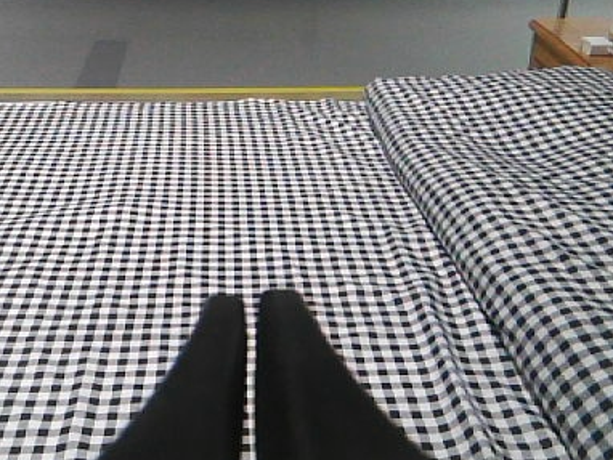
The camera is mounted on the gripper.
Next: the spot at pixel (522, 379) or the spot at pixel (97, 188), which is closer to the camera? Tell me briefly.
The spot at pixel (522, 379).
From this vantage point, how far off is the spot at pixel (283, 220)? A rough figure will do. Tell me briefly.
Approximately 1116 mm.
Quick one: depth of the spot at pixel (576, 140)? A rough figure will do. Tell me briefly.
Approximately 1208 mm.
depth check: the spot at pixel (61, 238) vs the spot at pixel (544, 109), which is farther
Answer in a sentence.
The spot at pixel (544, 109) is deeper.
Distance from the spot at pixel (283, 220) to the spot at pixel (544, 109)? A rough figure will do. Tell me briefly.
Around 496 mm, point to point.
Can you estimate how far the spot at pixel (576, 140) is from the spot at pixel (522, 379)? A rough figure will do. Tell me briefly.
~507 mm
Camera distance of the spot at pixel (111, 225)? A rough figure will do. Tell me briefly.
Roughly 1092 mm from the viewpoint.
How far from the spot at pixel (111, 225) is the spot at pixel (61, 238)? A rough figure will do. Tell me briefly.
71 mm or so.
